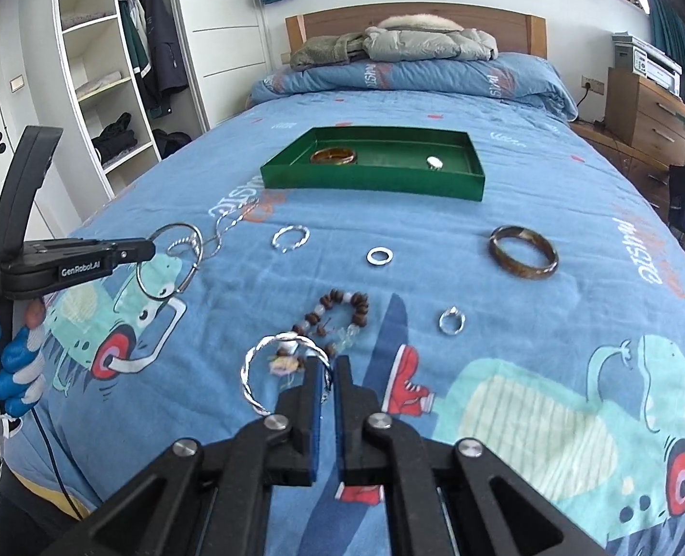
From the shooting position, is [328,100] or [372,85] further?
[372,85]

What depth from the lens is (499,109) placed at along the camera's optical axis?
0.81 metres

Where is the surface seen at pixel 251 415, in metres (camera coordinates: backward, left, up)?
(-0.176, 0.060, -0.092)

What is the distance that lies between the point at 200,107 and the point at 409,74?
108.2 centimetres

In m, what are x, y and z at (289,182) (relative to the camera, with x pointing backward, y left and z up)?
(-0.388, 0.073, 0.132)

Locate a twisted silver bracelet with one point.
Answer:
[265, 371]

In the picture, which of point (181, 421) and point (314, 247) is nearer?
point (181, 421)

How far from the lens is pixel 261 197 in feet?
1.26

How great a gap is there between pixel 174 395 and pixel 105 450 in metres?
0.09

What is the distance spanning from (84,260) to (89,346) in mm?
195

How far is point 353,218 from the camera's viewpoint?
0.32 m

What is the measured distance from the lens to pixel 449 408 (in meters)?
0.16

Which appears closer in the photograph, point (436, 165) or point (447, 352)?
point (447, 352)

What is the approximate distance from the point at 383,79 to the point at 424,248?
115.8 centimetres

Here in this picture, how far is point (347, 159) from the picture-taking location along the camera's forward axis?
16.47 inches

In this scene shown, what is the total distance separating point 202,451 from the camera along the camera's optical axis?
62 millimetres

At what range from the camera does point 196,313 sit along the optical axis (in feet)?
0.83

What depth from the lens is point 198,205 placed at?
40.7 cm
